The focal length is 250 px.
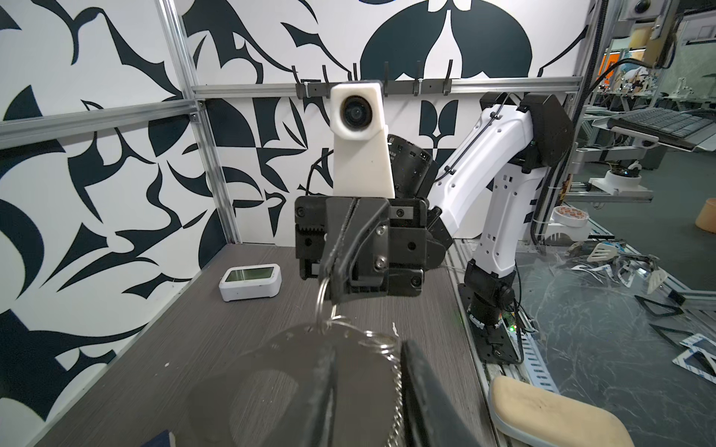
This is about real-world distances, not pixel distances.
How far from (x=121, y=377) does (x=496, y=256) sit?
730mm

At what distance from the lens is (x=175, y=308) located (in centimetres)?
61.0

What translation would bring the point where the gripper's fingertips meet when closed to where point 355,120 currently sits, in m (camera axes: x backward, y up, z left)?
(-0.075, 0.109, 0.007)

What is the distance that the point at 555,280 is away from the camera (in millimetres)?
661

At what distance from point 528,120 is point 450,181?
0.150 m

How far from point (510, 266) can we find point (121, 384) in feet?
2.445

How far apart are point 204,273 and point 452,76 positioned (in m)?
0.854

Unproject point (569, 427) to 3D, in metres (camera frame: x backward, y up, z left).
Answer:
(-0.348, -0.279, -0.280)

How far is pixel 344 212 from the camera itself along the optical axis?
6.28 inches

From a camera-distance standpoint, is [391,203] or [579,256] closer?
[391,203]

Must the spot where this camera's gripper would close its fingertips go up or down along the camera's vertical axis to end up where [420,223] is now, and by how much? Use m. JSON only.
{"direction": "up", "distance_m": 0.044}

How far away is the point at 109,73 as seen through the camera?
511mm

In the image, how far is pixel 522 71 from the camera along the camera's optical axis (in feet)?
2.063

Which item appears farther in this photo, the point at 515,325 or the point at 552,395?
the point at 515,325

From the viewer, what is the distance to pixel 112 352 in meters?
0.525

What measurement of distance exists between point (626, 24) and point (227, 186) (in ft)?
3.695

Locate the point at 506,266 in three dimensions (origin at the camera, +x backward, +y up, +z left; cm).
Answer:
(-45.8, -9.1, -25.5)

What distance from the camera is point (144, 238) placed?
597 millimetres

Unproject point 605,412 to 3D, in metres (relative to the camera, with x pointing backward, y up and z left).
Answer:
(-0.364, -0.272, -0.346)

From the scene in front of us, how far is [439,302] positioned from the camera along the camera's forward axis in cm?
60.9

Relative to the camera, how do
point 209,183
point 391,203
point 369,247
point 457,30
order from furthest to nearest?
point 209,183 → point 457,30 → point 391,203 → point 369,247

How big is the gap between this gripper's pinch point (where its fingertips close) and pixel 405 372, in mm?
17

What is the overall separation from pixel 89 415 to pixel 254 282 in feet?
1.026

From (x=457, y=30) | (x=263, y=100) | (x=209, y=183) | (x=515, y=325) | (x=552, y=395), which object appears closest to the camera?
(x=552, y=395)

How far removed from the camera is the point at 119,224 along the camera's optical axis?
541mm

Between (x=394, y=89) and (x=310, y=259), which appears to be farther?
(x=394, y=89)

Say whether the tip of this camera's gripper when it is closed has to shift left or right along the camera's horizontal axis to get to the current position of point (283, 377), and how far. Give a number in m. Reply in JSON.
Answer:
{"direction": "left", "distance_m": 0.154}
